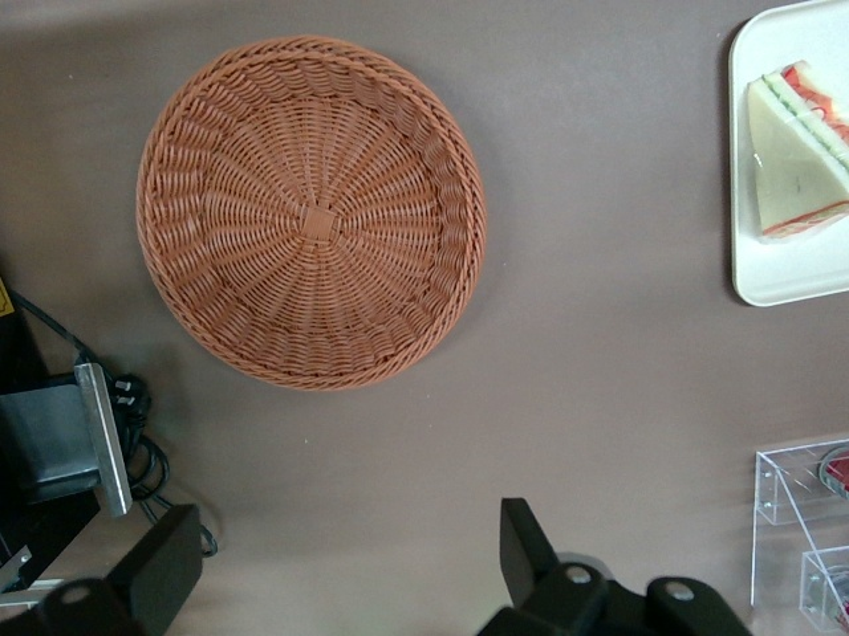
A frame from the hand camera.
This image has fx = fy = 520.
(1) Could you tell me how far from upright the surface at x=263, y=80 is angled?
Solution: roughly 33°
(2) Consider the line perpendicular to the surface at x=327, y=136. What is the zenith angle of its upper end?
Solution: roughly 0°
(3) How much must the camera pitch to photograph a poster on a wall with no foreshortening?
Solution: roughly 74°
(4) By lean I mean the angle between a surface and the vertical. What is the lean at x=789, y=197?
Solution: roughly 3°
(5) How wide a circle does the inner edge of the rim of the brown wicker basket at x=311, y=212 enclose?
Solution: roughly 27.5 cm
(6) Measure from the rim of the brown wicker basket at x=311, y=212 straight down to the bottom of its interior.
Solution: roughly 4.6 cm
